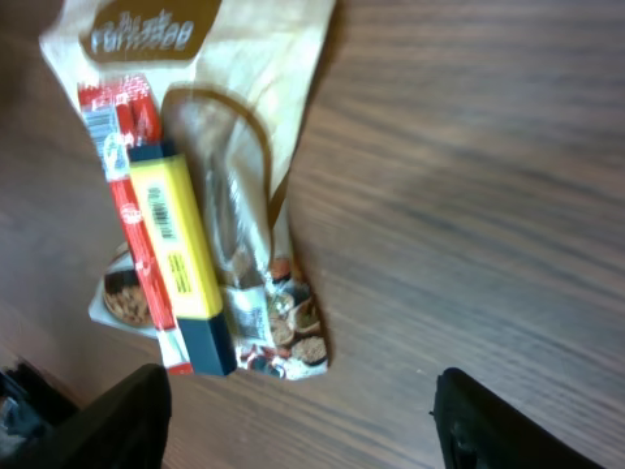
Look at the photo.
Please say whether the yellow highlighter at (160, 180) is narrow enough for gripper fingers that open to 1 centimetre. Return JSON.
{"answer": false}

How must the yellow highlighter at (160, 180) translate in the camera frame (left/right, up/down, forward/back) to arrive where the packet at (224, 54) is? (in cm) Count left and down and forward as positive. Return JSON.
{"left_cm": -3.0, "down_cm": -4.6, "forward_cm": -1.9}

